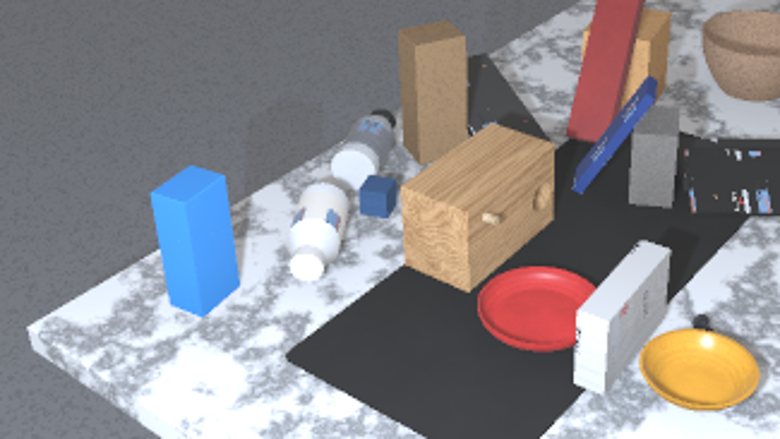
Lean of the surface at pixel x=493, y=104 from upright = 77 degrees
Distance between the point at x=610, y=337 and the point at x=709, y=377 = 3.8 inches
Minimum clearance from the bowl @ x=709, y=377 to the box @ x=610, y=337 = 0.4 inches
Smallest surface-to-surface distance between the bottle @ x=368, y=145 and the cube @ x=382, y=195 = 0.6 inches
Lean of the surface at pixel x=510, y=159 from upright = 89 degrees
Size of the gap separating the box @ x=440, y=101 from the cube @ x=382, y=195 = 2.9 inches
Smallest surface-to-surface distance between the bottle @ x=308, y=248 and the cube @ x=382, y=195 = 0.8 inches
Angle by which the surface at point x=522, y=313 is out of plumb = 90 degrees
